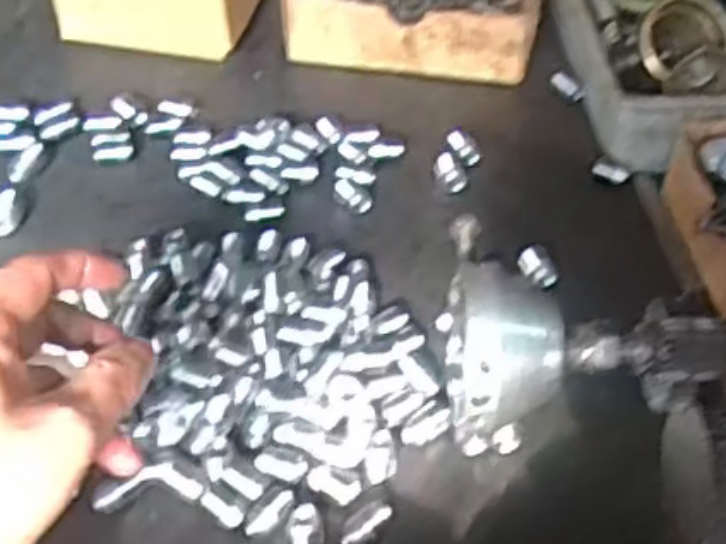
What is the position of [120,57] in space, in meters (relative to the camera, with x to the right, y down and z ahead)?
(-0.165, -0.146, 0.720)

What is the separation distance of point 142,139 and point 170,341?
0.18 meters

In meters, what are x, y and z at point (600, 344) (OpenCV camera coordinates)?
(0.075, 0.023, 0.328)

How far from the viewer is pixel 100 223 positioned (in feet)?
1.97

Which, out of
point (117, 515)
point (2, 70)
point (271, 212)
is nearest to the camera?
point (117, 515)

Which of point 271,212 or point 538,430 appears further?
point 271,212

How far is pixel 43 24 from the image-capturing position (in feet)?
2.40

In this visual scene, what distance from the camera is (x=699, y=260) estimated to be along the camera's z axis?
0.59 m

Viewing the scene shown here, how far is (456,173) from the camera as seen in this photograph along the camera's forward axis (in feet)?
2.07

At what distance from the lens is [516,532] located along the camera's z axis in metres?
0.47

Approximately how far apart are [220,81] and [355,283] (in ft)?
0.73

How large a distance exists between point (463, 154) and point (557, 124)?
0.291 ft

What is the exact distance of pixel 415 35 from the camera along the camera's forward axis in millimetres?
685

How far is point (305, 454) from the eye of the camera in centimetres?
48.0

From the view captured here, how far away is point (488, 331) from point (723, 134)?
346 mm

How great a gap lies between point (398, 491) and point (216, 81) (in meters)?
0.34

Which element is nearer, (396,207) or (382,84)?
(396,207)

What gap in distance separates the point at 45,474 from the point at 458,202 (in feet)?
1.20

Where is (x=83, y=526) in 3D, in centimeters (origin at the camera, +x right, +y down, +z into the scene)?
(-12.1, 11.0, 45.9)

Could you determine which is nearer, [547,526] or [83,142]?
[547,526]

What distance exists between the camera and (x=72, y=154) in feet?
2.09

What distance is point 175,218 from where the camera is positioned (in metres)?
0.60

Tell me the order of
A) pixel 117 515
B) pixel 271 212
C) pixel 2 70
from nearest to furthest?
pixel 117 515 < pixel 271 212 < pixel 2 70
